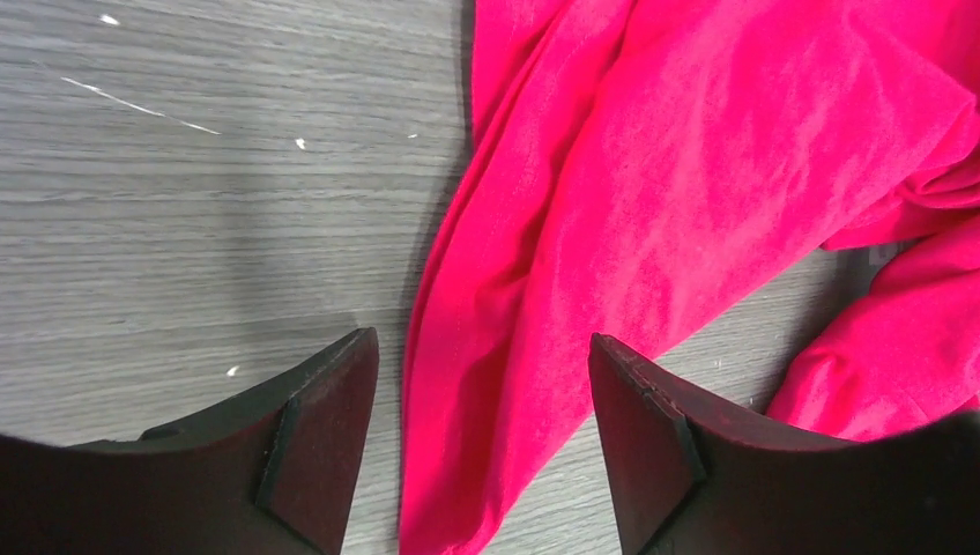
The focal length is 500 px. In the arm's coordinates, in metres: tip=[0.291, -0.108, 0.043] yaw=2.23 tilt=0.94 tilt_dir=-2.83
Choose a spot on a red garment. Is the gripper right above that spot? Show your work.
Red garment: at (703, 130)
Spot straight below the gripper: (448, 331)
Error right in the picture ≈ 0.090 m
Error up in the picture ≈ 0.074 m
Picture right, in the arm's axes = (cos(yaw), sin(yaw)) = (cos(2.23), sin(2.23)) = (-0.612, 0.790)
Picture up, in the arm's axes = (-sin(yaw), cos(yaw)) = (-0.790, -0.612)
Move = error right × picture right + error up × picture up = 0.090 × (-0.612, 0.790) + 0.074 × (-0.790, -0.612) = (-0.114, 0.026) m
Target = tip + move = (0.291, -0.108) + (-0.114, 0.026) = (0.177, -0.082) m
Length of the move = √((-0.114)² + 0.026²) = 0.117 m
Lined up (within 0.02 m)? 0.117 ≥ 0.02, so no
